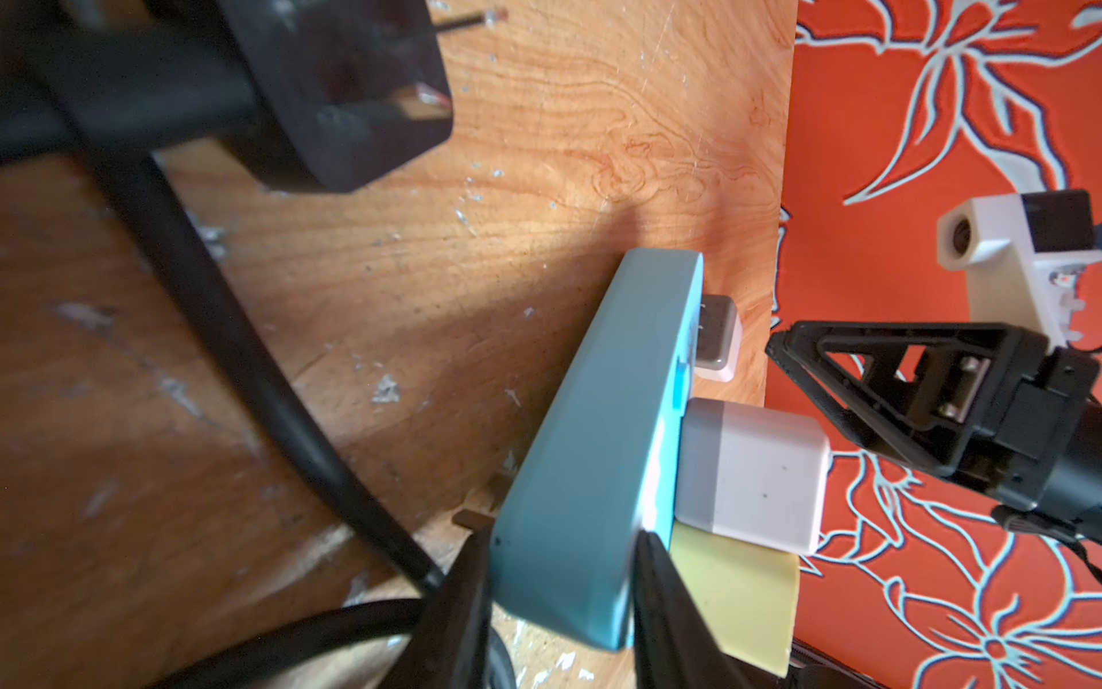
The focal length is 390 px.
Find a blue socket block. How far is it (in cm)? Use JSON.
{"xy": [591, 491], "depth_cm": 8.7}
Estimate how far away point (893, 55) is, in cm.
45.1
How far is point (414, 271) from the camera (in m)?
0.087
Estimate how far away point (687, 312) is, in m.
0.133
